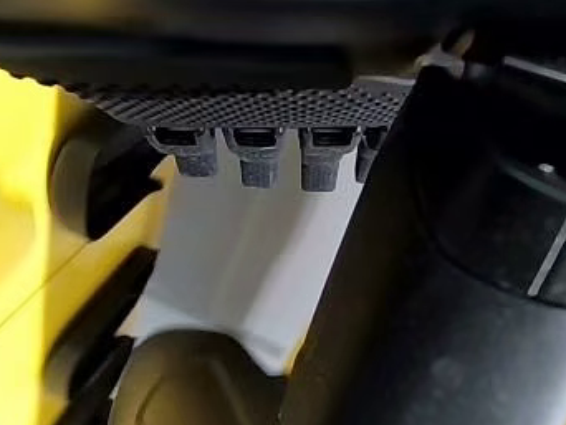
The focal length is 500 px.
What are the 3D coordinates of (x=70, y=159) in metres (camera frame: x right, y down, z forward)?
(-0.194, -0.048, 0.468)

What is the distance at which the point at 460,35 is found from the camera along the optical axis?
0.058 meters

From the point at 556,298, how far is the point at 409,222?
0.021m

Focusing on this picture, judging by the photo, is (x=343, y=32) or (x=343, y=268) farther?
(x=343, y=268)

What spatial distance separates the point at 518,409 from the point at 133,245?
762 millimetres

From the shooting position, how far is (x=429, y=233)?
64 mm

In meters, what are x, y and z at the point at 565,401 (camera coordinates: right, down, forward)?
(0.043, 0.029, 0.074)

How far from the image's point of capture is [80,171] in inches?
18.43

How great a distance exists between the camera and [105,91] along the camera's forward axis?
0.279ft

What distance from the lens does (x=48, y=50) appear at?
0.066 metres

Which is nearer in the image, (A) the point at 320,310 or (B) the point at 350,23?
(B) the point at 350,23

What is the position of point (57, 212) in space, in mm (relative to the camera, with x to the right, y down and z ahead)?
(-223, 0, 508)

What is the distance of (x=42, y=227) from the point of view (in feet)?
1.745

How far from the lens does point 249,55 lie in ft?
0.215

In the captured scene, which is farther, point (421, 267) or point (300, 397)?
point (300, 397)

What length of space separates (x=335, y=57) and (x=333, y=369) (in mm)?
49

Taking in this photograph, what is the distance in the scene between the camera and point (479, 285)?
6.4cm

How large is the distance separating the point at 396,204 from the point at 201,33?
3.3cm

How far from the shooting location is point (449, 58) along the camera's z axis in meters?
0.064

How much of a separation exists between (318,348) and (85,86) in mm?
57
